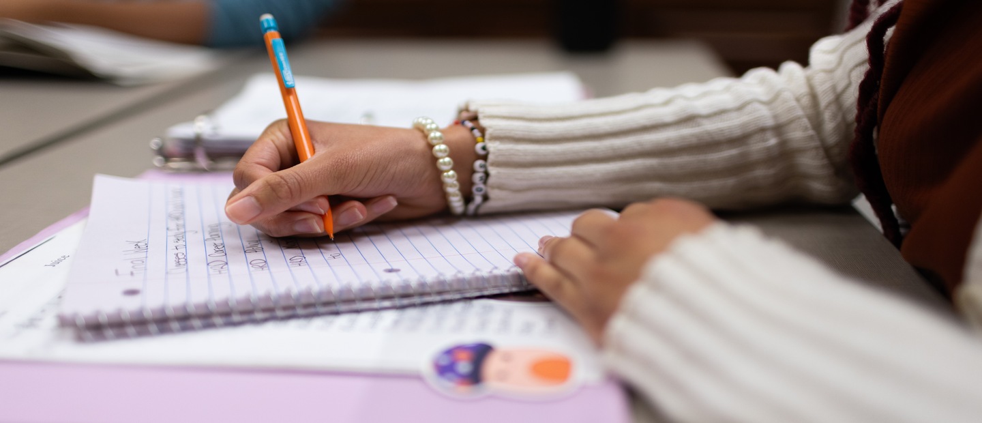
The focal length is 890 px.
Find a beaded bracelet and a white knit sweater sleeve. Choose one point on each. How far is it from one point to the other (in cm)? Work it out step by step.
Beaded bracelet: at (443, 163), depth: about 54.4 cm
White knit sweater sleeve: at (687, 138), depth: about 56.7 cm
Difference in the image plane: about 15.4 cm
Depth difference = 56.7 - 54.4 = 2.3 cm
Total distance = sqrt(difference in the image plane^2 + depth difference^2) = sqrt(15.4^2 + 2.3^2) = 15.6 cm
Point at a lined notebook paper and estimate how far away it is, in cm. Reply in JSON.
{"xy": [267, 274], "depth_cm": 45.4}
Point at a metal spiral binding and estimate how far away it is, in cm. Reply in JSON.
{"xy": [299, 305], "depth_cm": 43.0}
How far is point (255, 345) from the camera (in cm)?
40.8
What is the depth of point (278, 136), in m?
0.543
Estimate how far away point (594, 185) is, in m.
0.573
